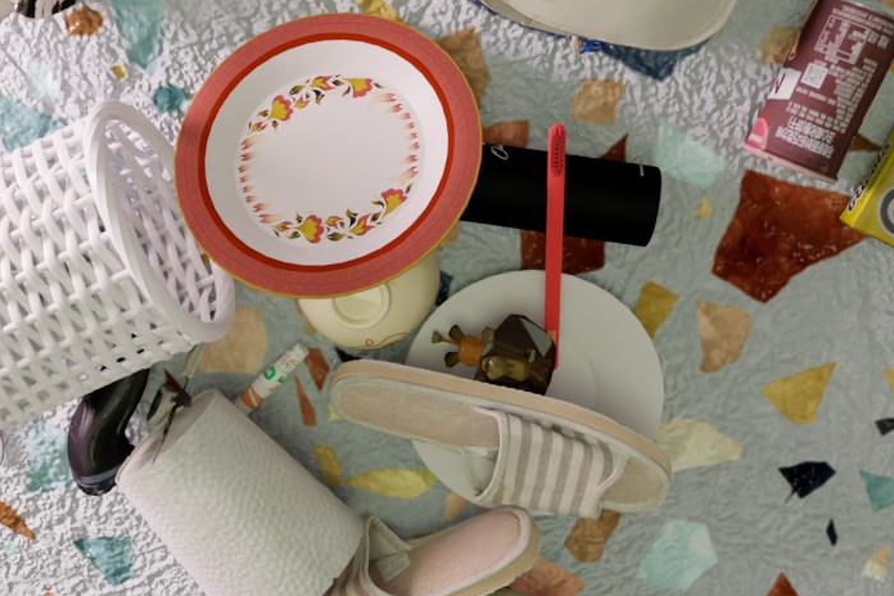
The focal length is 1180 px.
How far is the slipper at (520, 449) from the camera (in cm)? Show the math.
Opposite edges: (332, 410), (669, 487)
Physical size parallel to the image plane: about 26.6 cm
Size in pixels = sqrt((669 - 332)^2 + (487 - 410)^2) = 346 px
Distance from the camera = focal length * physical size / size in pixels = 1180 * 26.6 / 346 = 90.7 cm
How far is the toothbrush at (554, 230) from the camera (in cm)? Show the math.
Opposite edges: (562, 124), (557, 366)
Physical size parallel to the image plane: about 17.9 cm
Size in pixels = sqrt((562 - 557)^2 + (366 - 124)^2) = 242 px
Distance from the camera = focal length * physical size / size in pixels = 1180 * 17.9 / 242 = 87.3 cm
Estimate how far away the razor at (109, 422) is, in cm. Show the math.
Opposite edges: (120, 379), (94, 495)
Physical size parallel to the image plane: about 9.8 cm
Size in pixels = sqrt((120 - 94)^2 + (495 - 379)^2) = 119 px
Distance from the camera = focal length * physical size / size in pixels = 1180 * 9.8 / 119 = 97.2 cm
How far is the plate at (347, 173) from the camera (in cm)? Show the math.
Opposite edges: (174, 156), (481, 156)
Physical size parallel to the image plane: about 22.5 cm
Size in pixels = 481 - 174 = 307 px
Distance from the camera = focal length * physical size / size in pixels = 1180 * 22.5 / 307 = 86.5 cm
